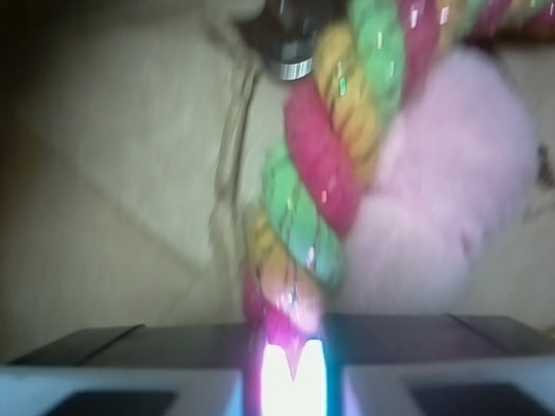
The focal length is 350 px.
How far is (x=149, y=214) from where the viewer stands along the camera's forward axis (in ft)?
0.313

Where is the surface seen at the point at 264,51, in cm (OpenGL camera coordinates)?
(-0.4, 4.3, -9.7)

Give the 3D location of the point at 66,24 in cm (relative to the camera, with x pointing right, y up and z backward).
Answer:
(-6.4, 5.5, -10.2)

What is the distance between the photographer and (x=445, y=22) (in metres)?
0.072

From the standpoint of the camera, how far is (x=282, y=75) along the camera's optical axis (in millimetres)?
96

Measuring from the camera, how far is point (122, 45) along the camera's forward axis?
100 millimetres

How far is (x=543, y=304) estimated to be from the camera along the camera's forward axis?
9.0 centimetres

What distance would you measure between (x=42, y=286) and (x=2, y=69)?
68 millimetres

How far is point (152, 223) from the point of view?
9.5 centimetres

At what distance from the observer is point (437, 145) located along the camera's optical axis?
0.242 feet

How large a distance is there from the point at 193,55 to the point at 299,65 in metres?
0.030

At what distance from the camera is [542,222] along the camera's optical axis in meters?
0.092

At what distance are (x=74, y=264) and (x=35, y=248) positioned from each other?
0.044ft

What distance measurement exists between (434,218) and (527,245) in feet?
0.128

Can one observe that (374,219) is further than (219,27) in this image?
No

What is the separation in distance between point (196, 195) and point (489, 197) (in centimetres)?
7.1

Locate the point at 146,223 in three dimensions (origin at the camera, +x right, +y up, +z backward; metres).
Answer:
(-0.036, -0.004, -0.095)

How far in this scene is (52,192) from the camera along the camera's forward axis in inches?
3.86

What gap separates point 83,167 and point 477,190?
101 mm
